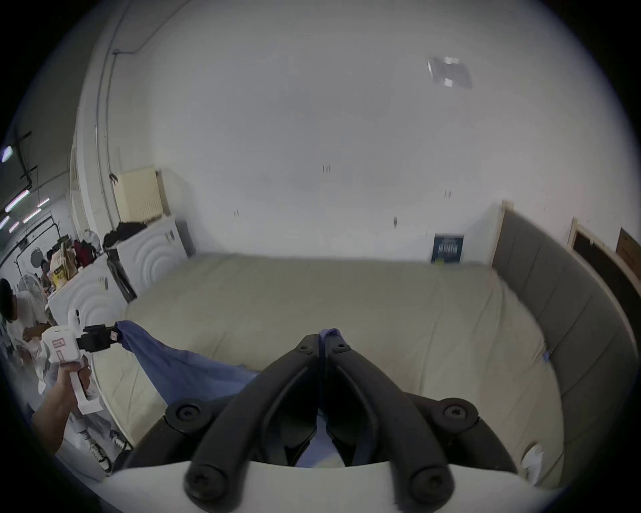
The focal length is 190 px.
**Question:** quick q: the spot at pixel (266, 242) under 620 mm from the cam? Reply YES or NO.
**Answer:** NO

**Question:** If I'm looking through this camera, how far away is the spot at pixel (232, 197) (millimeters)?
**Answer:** about 1097 mm

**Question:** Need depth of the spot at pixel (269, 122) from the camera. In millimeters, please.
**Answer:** about 817 mm

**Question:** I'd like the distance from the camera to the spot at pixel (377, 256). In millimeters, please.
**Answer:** about 1039 mm

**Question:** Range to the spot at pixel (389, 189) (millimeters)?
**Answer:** about 851 mm

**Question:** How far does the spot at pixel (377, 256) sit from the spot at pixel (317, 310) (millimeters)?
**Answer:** about 540 mm

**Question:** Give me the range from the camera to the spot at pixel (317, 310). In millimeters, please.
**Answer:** about 661 mm

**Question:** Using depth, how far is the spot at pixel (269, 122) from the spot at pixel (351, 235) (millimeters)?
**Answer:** about 766 mm

